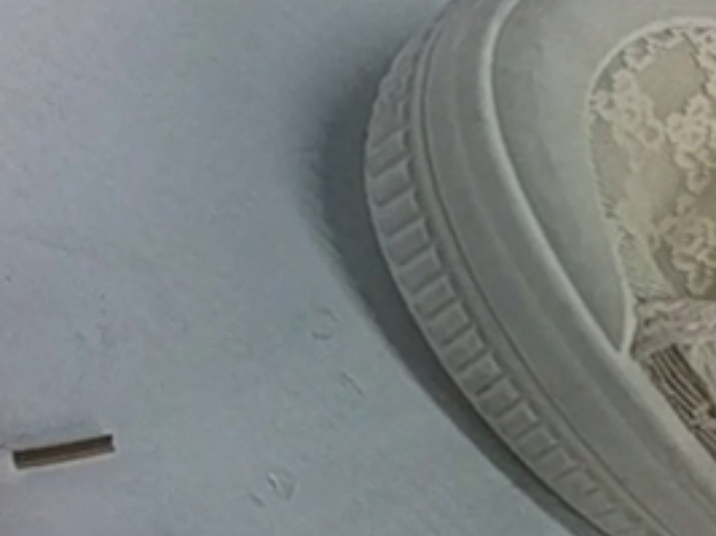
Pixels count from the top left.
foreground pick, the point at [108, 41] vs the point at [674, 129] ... The point at [674, 129]
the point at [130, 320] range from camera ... 17.0 cm
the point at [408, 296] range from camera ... 16.5 cm
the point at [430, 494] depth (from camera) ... 16.5 cm
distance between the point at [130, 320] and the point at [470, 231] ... 6.9 cm
